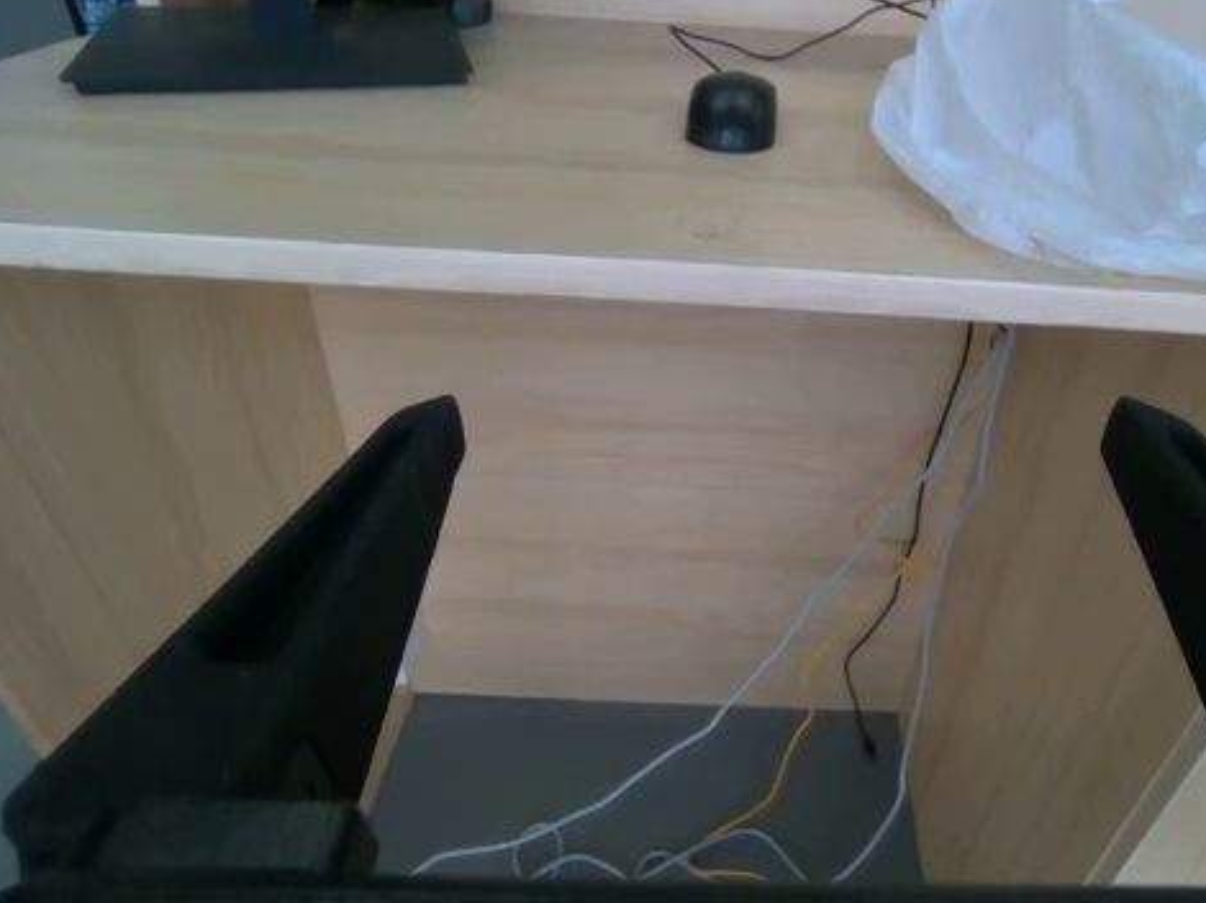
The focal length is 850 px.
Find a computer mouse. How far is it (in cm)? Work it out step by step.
Location: (732, 103)
Edge pixels: (688, 112), (776, 112)
Span in the image = 776 - 688 = 88 px
Real span ≈ 4.9 cm
Depth = focal length * real span / span in the image = 850 * 4.9 / 88 = 47.3 cm
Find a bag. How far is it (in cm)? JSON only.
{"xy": [1181, 129], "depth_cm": 28.7}
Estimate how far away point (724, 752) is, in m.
1.23
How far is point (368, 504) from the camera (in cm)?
10.2
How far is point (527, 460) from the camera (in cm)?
102.3
